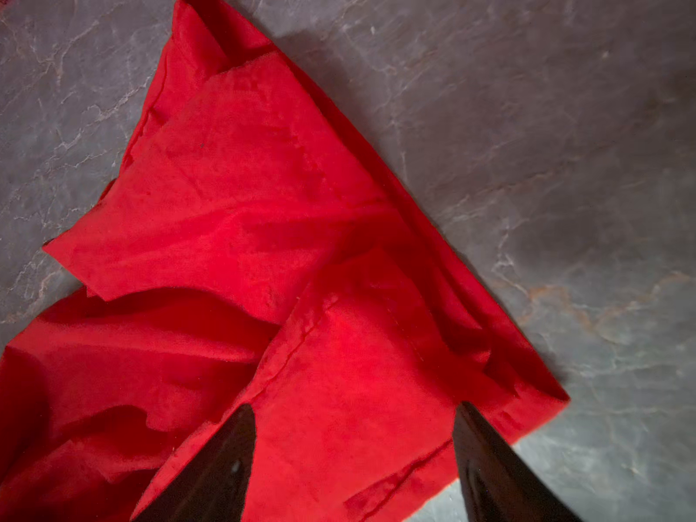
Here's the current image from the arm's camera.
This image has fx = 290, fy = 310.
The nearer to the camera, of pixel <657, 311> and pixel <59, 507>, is pixel <657, 311>.
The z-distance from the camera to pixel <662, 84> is 11.9 cm.
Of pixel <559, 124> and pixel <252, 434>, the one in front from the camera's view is pixel <252, 434>.
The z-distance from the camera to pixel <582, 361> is 13.7 cm.
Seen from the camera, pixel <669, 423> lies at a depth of 12.7 cm.
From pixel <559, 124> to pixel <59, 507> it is 43.8 cm.
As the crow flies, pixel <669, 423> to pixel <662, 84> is 13.5 cm.
